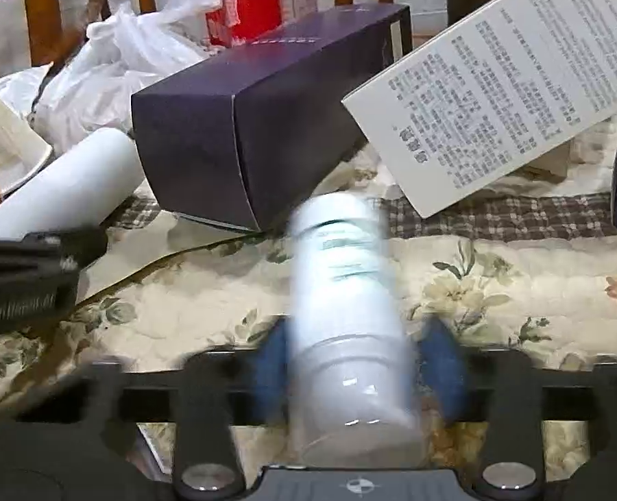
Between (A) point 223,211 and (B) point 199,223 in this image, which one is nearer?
(A) point 223,211

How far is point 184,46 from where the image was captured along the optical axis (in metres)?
0.321

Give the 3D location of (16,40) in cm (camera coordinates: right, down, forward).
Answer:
(-92.7, -61.6, 130.8)

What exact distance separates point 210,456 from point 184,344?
0.123 m

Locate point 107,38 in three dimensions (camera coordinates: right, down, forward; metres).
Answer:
(-0.146, -0.146, 0.321)

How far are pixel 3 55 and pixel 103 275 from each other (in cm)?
155.8

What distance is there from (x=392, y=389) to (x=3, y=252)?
0.458ft

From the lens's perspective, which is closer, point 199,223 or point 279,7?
point 199,223

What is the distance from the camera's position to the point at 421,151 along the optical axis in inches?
7.54

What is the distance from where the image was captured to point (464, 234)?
0.205 m

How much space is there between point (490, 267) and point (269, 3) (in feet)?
0.844

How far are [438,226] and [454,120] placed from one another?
4.9 cm

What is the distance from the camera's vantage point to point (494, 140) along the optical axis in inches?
7.01

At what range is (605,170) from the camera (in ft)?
0.721

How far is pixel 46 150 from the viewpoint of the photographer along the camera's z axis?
0.284m

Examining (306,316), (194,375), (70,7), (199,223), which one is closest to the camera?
(194,375)

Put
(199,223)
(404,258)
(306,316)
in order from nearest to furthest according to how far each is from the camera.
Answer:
1. (306,316)
2. (404,258)
3. (199,223)

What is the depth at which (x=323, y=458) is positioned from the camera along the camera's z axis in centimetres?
10.1

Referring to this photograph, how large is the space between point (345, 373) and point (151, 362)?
0.099 m

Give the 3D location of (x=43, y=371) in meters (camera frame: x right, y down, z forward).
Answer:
(-0.105, 0.049, 0.180)

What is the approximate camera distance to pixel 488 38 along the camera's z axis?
0.162m

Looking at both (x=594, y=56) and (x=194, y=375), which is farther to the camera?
(x=594, y=56)

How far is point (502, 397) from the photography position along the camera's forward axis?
3.06 inches
